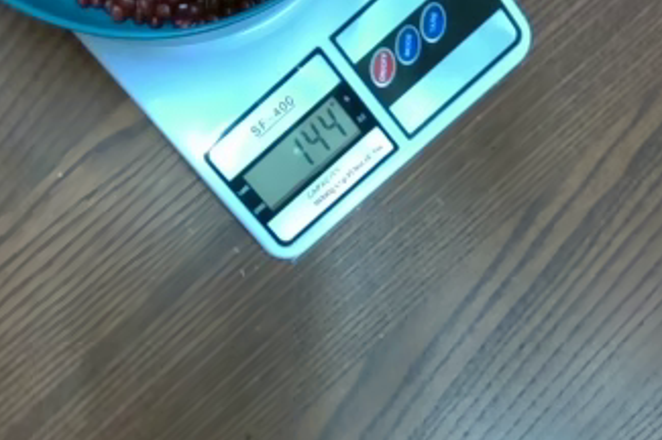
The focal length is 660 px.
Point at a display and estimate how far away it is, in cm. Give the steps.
Pixel: (322, 135)
Opposite edges: (256, 194), (346, 114)
Apparent span = √((346 − 256)² + (194 − 114)²) = 120 px
Actual span ≈ 5.2 cm
Depth = focal length × actual span / apparent span = 660 × 5.2 / 120 = 28.6 cm
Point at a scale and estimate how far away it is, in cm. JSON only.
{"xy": [308, 94], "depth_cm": 28.5}
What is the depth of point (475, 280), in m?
0.317
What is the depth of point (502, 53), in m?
0.290
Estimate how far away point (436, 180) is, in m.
0.310
